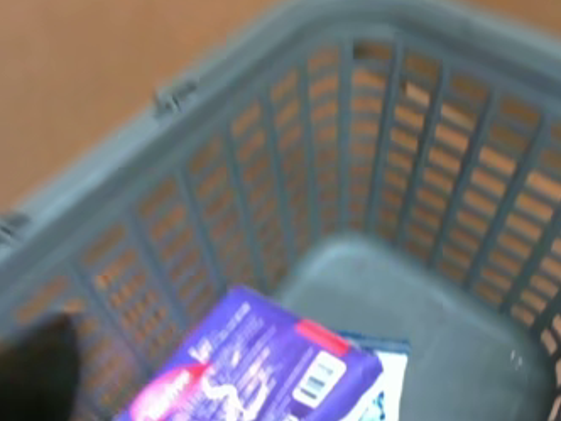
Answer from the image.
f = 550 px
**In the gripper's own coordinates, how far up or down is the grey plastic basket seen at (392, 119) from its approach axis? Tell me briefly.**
Go 86 mm down.

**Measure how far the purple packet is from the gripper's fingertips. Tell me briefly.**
272 mm in a straight line.

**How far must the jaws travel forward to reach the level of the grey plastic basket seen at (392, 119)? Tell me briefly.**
Approx. 301 mm.

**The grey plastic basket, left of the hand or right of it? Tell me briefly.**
Pretty sure it's right.

